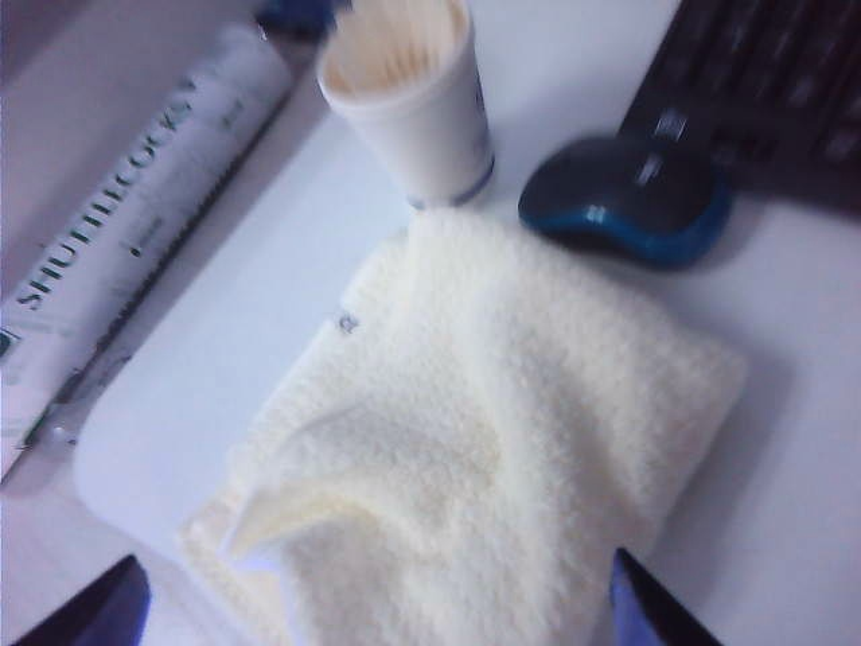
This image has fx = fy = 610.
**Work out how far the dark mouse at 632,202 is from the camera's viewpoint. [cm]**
I'd say 26.7 centimeters.

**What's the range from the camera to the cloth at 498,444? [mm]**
About 220 millimeters from the camera.

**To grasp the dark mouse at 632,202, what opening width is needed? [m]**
Somewhere near 0.057 meters.

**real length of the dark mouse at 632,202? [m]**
I'd say 0.090 meters.

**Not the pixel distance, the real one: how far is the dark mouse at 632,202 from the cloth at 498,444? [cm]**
12.4 centimeters or so.

